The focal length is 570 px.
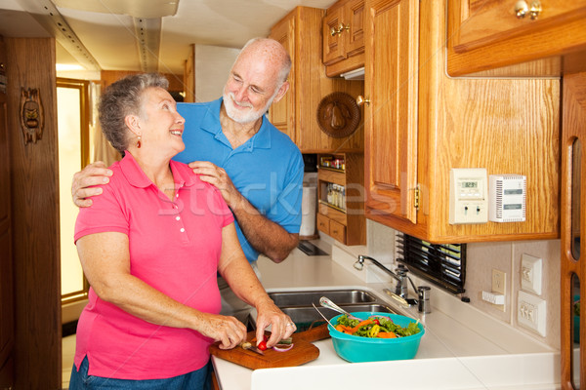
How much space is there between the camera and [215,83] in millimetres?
3221

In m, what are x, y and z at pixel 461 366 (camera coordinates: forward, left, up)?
(1.35, -0.40, -0.41)

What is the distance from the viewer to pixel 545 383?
1.35 metres

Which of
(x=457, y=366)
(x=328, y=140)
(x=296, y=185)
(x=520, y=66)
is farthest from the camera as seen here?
(x=328, y=140)

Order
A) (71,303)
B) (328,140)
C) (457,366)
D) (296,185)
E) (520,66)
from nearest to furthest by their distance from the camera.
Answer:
1. (520,66)
2. (457,366)
3. (296,185)
4. (328,140)
5. (71,303)

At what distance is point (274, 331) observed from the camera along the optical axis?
145 centimetres

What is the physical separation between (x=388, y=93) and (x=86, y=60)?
10.8 ft

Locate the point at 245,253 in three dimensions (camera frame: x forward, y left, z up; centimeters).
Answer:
(194, 16, -20)

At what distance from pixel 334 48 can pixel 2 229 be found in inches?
78.1

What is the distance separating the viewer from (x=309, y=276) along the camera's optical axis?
257 centimetres

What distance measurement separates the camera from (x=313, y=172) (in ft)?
11.2

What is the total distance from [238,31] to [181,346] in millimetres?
1811

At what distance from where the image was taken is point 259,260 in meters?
3.02

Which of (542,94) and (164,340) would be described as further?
(164,340)

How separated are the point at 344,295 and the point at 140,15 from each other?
1.47 m

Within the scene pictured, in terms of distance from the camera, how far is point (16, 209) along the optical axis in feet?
10.5

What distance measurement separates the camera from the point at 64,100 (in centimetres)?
457

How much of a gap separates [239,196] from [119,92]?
1.55ft

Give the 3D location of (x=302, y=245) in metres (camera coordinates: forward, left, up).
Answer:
(3.44, -0.06, -0.31)

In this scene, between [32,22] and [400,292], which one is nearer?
[400,292]

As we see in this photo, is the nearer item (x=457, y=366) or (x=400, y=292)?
(x=457, y=366)

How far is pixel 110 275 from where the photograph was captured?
135 cm

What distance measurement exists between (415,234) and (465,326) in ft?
1.91
